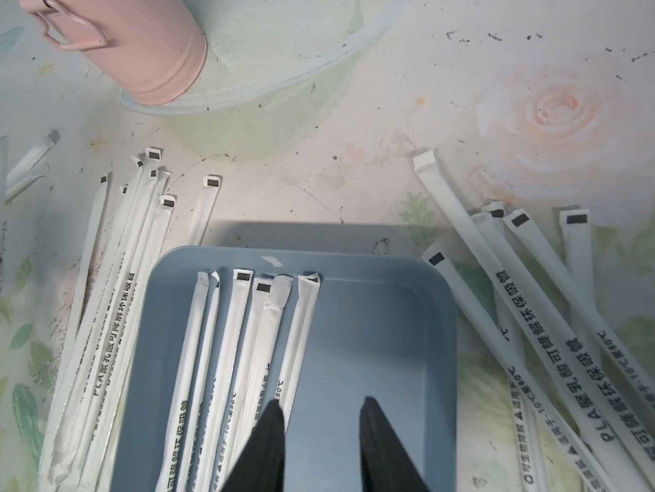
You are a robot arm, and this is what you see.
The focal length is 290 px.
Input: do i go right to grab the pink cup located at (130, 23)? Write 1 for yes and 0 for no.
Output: 0
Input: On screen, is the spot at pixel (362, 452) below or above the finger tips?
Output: The spot at pixel (362, 452) appears below the finger tips in the picture.
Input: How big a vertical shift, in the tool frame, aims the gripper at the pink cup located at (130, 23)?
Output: Move 13.0 cm up.
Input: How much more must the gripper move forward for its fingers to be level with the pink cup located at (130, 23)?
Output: 19.1 cm in the pointing direction.
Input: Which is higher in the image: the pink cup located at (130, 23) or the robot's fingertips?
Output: The pink cup located at (130, 23) is higher in the image.
